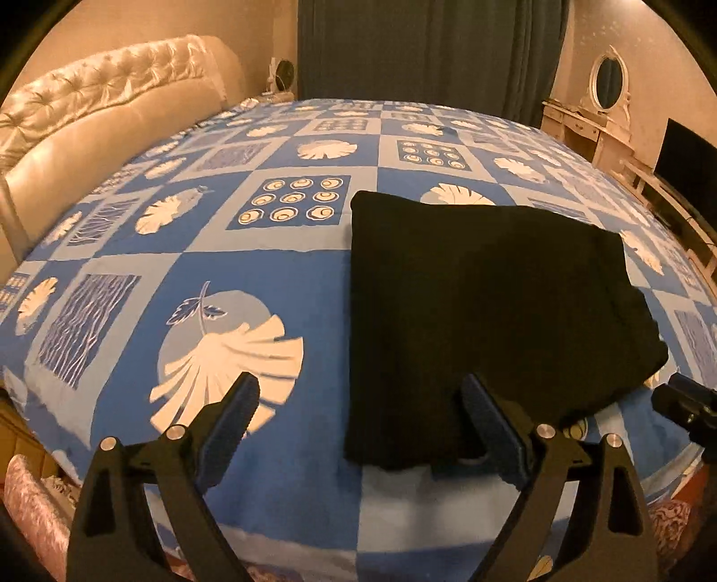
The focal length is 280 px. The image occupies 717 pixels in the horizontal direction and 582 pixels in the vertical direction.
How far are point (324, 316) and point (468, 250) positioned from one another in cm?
11.5

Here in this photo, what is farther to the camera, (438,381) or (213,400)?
(213,400)

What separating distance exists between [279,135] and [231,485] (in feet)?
2.428

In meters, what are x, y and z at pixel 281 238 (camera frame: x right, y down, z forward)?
(-0.084, -0.065, 0.278)

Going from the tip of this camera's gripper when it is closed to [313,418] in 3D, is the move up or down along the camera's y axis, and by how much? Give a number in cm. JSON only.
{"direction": "down", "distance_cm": 3.7}

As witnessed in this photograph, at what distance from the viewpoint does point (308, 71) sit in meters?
1.994

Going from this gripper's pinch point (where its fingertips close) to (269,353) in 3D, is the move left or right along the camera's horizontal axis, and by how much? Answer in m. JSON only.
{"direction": "left", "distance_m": 0.064}

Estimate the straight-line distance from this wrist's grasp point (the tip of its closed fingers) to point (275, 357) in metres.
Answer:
0.078

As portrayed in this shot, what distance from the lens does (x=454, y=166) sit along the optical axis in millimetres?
452

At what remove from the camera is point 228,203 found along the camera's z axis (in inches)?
13.62

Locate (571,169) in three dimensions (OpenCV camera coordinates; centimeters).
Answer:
(66.6, -41.3, 60.0)

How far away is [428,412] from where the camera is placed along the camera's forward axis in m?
0.105

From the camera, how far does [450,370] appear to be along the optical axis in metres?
0.115

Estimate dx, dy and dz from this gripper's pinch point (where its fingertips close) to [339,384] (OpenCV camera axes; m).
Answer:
(-0.013, 0.019, 0.038)

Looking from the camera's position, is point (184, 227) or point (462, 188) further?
point (462, 188)

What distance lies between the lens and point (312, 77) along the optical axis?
204.7cm

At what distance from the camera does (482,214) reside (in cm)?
20.2

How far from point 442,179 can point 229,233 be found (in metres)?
0.330

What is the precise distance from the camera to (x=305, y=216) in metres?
0.310

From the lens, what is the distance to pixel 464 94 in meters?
2.053

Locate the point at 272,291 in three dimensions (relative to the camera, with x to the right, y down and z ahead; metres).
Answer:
(-0.075, -0.007, 0.225)

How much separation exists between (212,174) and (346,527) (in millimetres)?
567

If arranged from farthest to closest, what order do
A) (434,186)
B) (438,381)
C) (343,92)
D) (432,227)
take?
(343,92) > (434,186) > (432,227) > (438,381)

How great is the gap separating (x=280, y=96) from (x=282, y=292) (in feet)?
6.562

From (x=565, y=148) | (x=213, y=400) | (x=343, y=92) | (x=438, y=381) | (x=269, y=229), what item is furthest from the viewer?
(x=343, y=92)

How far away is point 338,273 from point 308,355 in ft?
0.277

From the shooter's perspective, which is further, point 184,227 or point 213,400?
point 184,227
